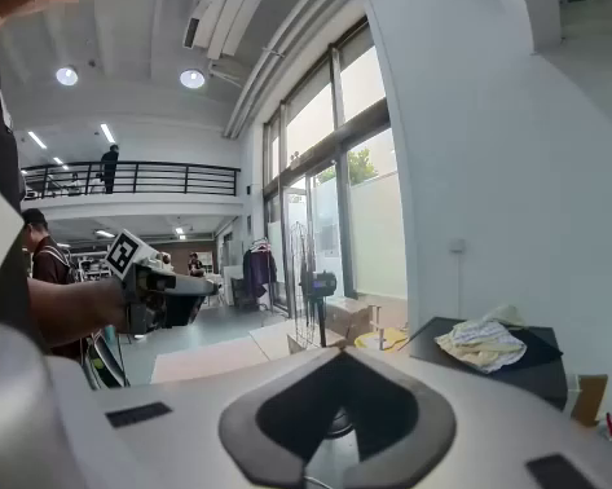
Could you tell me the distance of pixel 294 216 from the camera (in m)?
3.55

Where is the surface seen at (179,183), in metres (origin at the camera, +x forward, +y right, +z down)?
(4.498, -3.180, -1.511)

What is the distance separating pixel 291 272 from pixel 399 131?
2.80 m

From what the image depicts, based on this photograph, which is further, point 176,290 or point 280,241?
point 280,241

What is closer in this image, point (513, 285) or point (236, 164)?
point (513, 285)

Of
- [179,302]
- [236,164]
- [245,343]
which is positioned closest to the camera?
[179,302]

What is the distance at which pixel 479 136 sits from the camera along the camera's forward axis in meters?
0.81

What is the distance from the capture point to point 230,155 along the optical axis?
5.21m

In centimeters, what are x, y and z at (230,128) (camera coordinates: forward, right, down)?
(485.1, -210.5, -309.4)

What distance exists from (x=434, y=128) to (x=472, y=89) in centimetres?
38.2

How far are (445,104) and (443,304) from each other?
1390mm

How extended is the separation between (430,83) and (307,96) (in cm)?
270.0

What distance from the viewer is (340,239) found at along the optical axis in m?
2.35

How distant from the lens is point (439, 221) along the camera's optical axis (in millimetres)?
1081

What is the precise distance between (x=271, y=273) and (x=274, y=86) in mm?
3626

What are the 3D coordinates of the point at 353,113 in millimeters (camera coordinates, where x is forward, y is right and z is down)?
(2156, 545, -1667)

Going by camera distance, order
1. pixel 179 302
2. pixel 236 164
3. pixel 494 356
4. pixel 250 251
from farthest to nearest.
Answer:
pixel 236 164, pixel 250 251, pixel 494 356, pixel 179 302

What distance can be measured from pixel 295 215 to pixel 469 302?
2.98 m

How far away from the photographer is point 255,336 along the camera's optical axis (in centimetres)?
280.4

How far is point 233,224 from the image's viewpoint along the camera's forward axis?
18.532 feet

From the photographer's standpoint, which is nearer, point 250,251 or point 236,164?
point 250,251

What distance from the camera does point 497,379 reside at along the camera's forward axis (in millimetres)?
314

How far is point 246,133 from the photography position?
16.227 ft
